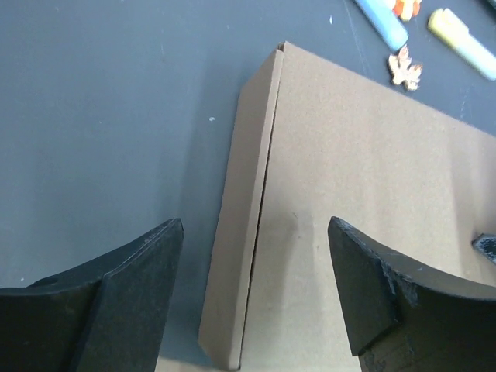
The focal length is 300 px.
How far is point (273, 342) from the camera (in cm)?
14.9
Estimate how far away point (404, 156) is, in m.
0.21
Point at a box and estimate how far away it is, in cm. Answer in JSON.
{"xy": [329, 143], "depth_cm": 18.3}
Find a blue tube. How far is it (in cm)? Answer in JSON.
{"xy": [390, 27], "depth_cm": 29.3}
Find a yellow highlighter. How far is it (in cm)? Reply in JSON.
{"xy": [445, 25], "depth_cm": 32.8}
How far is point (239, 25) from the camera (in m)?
0.24
